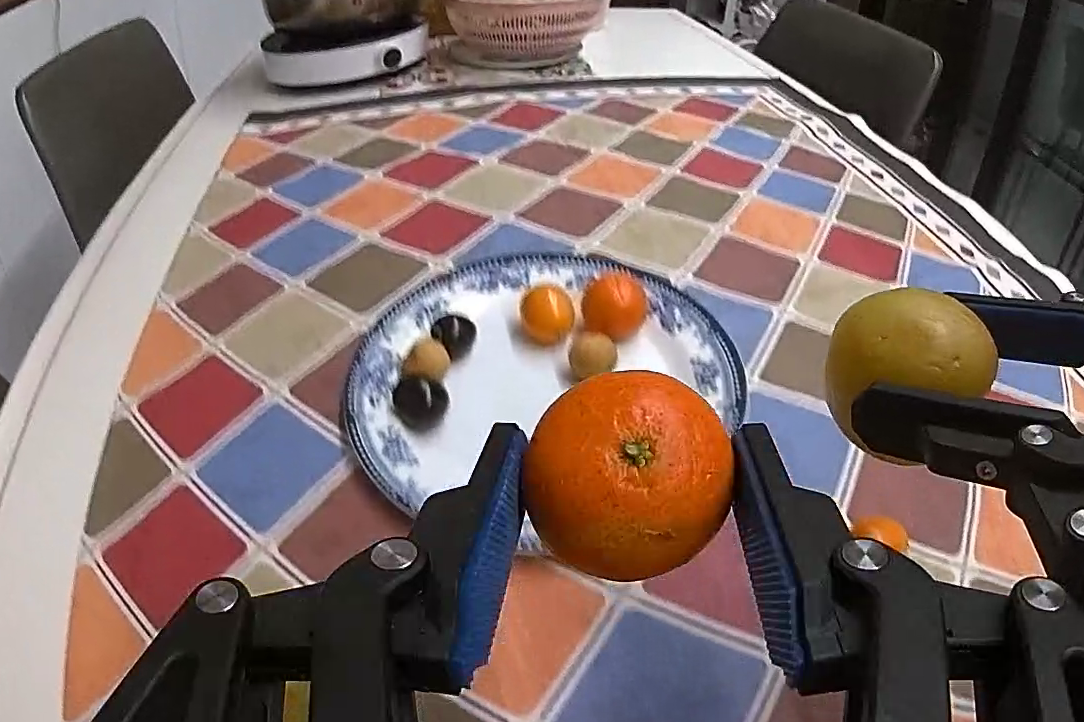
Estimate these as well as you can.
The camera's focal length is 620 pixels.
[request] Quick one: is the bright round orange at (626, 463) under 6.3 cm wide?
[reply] yes
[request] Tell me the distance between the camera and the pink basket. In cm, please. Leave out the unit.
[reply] 73.2
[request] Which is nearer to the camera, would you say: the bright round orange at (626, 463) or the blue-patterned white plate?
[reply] bright round orange
